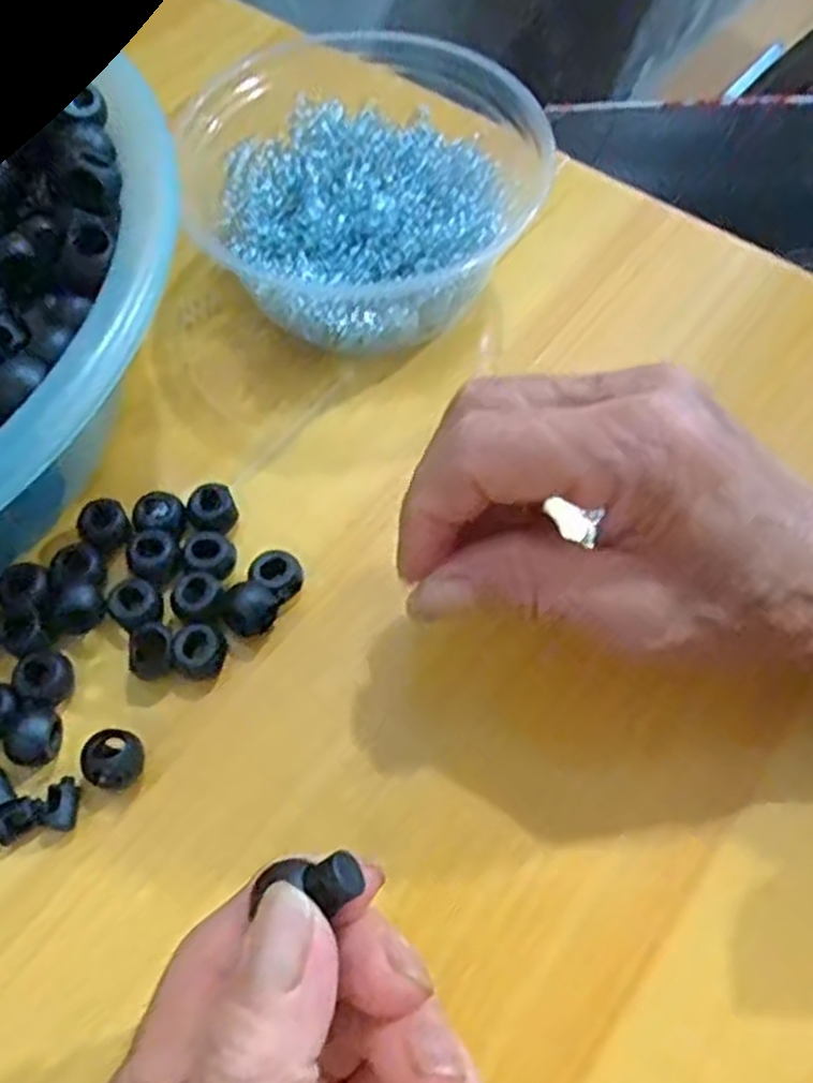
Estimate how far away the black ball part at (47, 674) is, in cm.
26.3
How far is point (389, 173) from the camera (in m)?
0.301
